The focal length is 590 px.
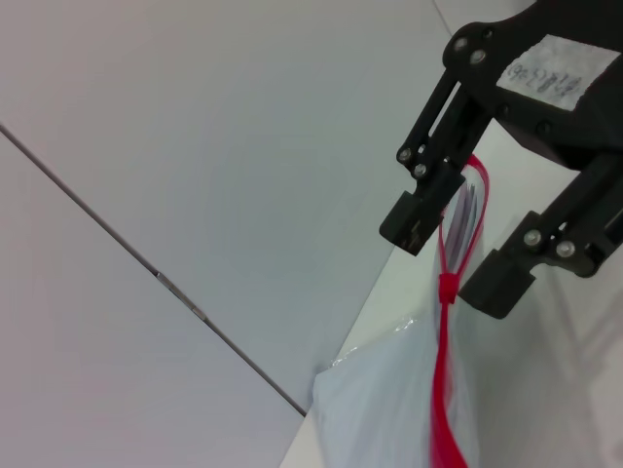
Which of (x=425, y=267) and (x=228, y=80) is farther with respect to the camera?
(x=425, y=267)

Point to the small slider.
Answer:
[447, 287]

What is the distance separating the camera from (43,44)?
1.047ft

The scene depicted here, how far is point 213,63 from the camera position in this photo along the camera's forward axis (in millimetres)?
393

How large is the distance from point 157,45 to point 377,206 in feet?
0.731

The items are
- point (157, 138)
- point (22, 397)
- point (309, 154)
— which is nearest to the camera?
point (22, 397)

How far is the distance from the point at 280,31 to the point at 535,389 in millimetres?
295

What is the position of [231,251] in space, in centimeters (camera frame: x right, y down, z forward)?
(-4.9, 1.0, 39.5)

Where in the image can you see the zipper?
(450, 245)

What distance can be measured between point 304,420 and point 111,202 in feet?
0.674

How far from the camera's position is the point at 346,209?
0.474 metres

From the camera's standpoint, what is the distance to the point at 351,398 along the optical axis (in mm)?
413

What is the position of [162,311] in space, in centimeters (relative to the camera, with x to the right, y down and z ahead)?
(-8.6, 4.5, 35.9)

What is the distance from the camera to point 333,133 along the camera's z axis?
0.469m

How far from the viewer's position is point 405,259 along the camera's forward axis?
488 millimetres

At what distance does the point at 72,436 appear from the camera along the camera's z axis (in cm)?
32.0

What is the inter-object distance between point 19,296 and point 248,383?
0.158m

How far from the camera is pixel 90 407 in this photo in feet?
1.073

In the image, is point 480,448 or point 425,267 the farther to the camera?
point 425,267
